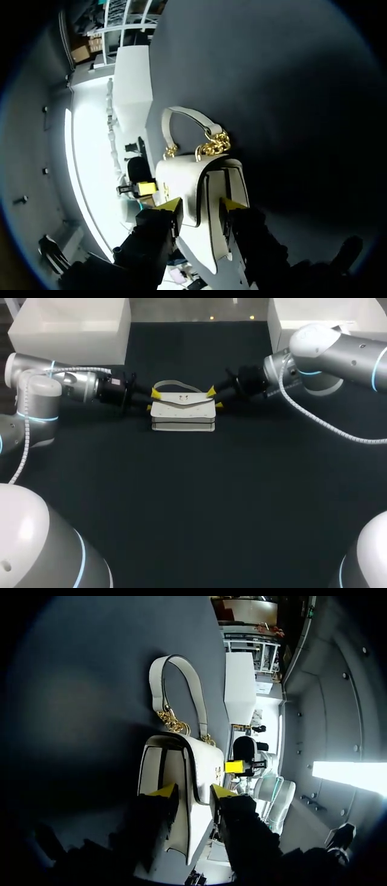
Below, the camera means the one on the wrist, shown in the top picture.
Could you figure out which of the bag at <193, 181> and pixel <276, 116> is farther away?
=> bag at <193, 181>
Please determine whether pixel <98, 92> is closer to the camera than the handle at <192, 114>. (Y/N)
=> N
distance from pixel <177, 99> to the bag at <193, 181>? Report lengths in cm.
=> 17.1
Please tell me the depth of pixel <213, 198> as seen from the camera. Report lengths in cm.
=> 9.9
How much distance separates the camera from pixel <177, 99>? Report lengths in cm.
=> 22.1
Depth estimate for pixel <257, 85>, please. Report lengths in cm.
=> 8.4
